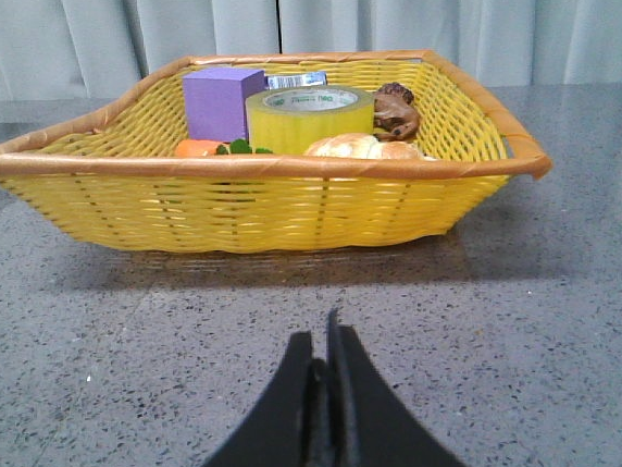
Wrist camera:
- Give a pixel on the purple box, and its distance along the optical axis in mm.
- (222, 98), 493 mm
- tape visible?
- Yep
- Where in the image can you see a yellow basket?
- (264, 188)
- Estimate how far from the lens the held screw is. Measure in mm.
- I can't see the held screw here.
